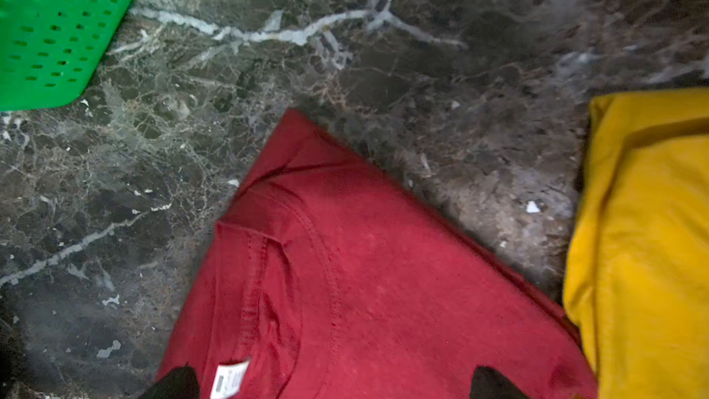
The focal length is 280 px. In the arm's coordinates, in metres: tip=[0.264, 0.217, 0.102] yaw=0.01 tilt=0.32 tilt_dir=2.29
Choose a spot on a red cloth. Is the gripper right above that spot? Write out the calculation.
Red cloth: pixel (363, 305)
Going straight down, the gripper lands at: (358, 279)
Error right in the image: about 0.004 m
Error up in the image: about -0.014 m
Image right, in the arm's axes = (cos(yaw), sin(yaw)) = (cos(0.01), sin(0.01)) = (1.000, 0.010)
Image up, in the arm's axes = (-sin(yaw), cos(yaw)) = (-0.010, 1.000)
Move = error right * image right + error up * image up = 0.004 * (1.000, 0.010) + (-0.014) * (-0.010, 1.000) = (0.004, -0.014) m
Goal = tip + move = (0.264, 0.217) + (0.004, -0.014) = (0.268, 0.203) m
Length of the move = sqrt(0.004^2 + (-0.014)^2) = 0.015 m
Lined up (within 0.02 m)? 0.015 < 0.02, so yes
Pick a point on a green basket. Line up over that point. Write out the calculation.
Green basket: pixel (26, 17)
Going straight down, the gripper lands at: (358, 279)
Error right in the image: about -0.146 m
Error up in the image: about 0.122 m
Image right, in the arm's axes = (cos(yaw), sin(yaw)) = (cos(0.01), sin(0.01)) = (1.000, 0.010)
Image up, in the arm's axes = (-sin(yaw), cos(yaw)) = (-0.010, 1.000)
Move = error right * image right + error up * image up = -0.146 * (1.000, 0.010) + 0.122 * (-0.010, 1.000) = (-0.147, 0.121) m
Goal = tip + move = (0.264, 0.217) + (-0.147, 0.121) = (0.117, 0.338) m
Length of the move = sqrt((-0.147)^2 + 0.121^2) = 0.190 m
Lined up to begin with (within 0.02 m)? 0.190 >= 0.02, so no
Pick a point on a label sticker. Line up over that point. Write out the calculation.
Label sticker: pixel (228, 378)
Going straight down, the gripper lands at: (358, 279)
Error right in the image: about -0.075 m
Error up in the image: about -0.059 m
Image right, in the arm's axes = (cos(yaw), sin(yaw)) = (cos(0.01), sin(0.01)) = (1.000, 0.010)
Image up, in the arm's axes = (-sin(yaw), cos(yaw)) = (-0.010, 1.000)
Move = error right * image right + error up * image up = -0.075 * (1.000, 0.010) + (-0.059) * (-0.010, 1.000) = (-0.074, -0.060) m
Goal = tip + move = (0.264, 0.217) + (-0.074, -0.060) = (0.190, 0.157) m
Length of the move = sqrt((-0.074)^2 + (-0.060)^2) = 0.095 m
Lined up to begin with (within 0.02 m)? 0.095 >= 0.02, so no
